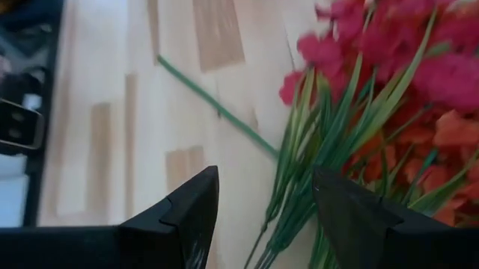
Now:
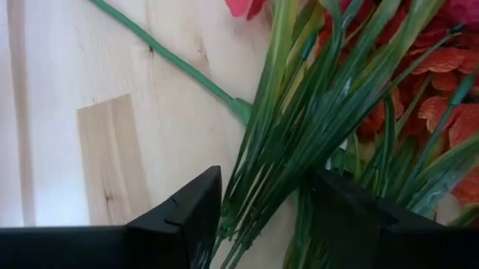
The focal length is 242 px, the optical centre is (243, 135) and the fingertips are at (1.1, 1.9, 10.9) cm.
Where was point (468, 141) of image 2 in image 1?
[438, 188]
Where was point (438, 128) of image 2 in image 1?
[415, 183]
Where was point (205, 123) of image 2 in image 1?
[254, 168]
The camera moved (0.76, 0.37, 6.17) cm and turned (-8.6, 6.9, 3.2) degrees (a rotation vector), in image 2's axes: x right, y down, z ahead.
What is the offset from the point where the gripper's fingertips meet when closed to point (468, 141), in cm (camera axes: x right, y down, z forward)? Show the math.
Match in image 1: (438, 188)
Lens distortion: small
Without the rotation = (438, 188) rotated by (8.6, -6.9, -3.2) degrees = (393, 139)
Disparity in x = 393 - 468 = -75 px
Pixels from centre = 393 - 243 = 150 px
Depth = (focal length * move right - pixels from centre * move ahead) / disparity = (242 * 0.76 - 150 * 6.17) / (-75) = (183.92 - 925.5) / (-75) = -741.58 / (-75) = 9.9 cm
Right of the camera = (x - centre x) * depth / focal length = (468 - 243) * 9.9 / 242 = 9.2 cm
Down from the camera = (y - centre y) * depth / focal length = (141 - 135) * 9.9 / 242 = 0.2 cm
Offset = (right, down, depth) - fingertips = (9.2, 0.2, 9.9) - (1.1, 1.9, 10.9) = (8.1, -1.7, -1.0) cm
Between the fingers? no
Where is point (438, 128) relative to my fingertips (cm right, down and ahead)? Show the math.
Match in image 1: (415, 183)
Lens distortion: small
Without the rotation = (415, 183) rotated by (8.6, -6.9, -3.2) degrees = (374, 136)
Disparity in x = 374 - 438 = -64 px
Pixels from centre = 374 - 243 = 131 px
Depth = (focal length * move right - pixels from centre * move ahead) / disparity = (242 * 0.76 - 131 * 6.17) / (-64) = (183.92 - 808.27) / (-64) = -624.35 / (-64) = 9.8 cm
Right of the camera = (x - centre x) * depth / focal length = (438 - 243) * 9.8 / 242 = 7.9 cm
Down from the camera = (y - centre y) * depth / focal length = (128 - 135) * 9.8 / 242 = -0.3 cm
Offset = (right, down, depth) - fingertips = (7.9, -0.3, 9.8) - (1.1, 1.9, 10.9) = (6.8, -2.2, -1.1) cm
Between the fingers? no
